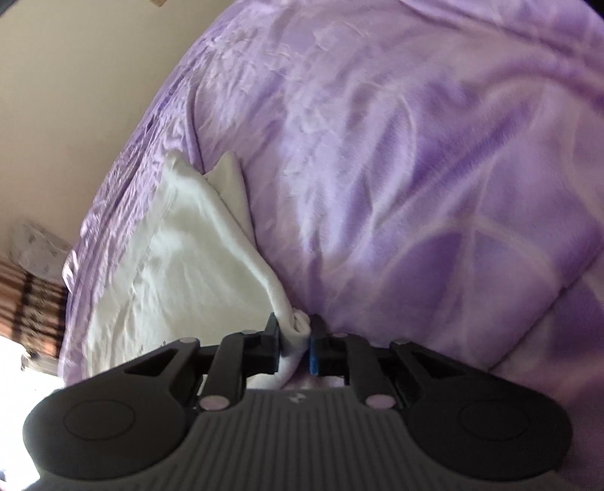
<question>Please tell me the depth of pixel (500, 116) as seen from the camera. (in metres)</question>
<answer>0.094</answer>
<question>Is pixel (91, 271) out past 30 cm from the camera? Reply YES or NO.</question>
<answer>YES</answer>
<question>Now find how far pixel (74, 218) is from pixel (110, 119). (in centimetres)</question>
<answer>75.9</answer>
